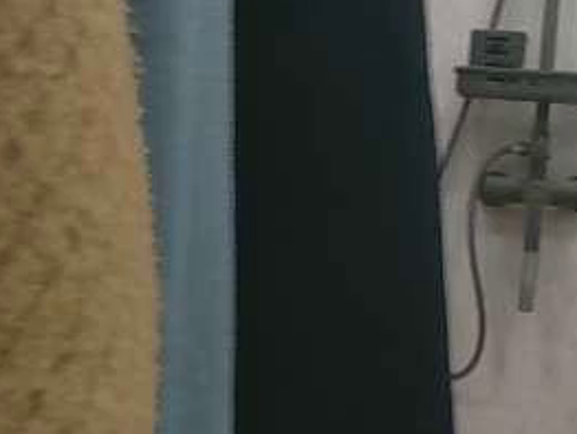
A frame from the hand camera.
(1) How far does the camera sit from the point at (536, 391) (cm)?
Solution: 144.1 cm
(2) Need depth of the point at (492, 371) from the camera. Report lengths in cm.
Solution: 146.0 cm
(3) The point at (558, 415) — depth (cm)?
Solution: 143.3 cm
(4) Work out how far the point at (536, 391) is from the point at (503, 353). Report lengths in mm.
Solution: 86 mm
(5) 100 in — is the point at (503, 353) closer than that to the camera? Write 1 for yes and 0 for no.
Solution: 1
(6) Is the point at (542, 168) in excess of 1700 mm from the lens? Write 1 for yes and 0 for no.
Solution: 0
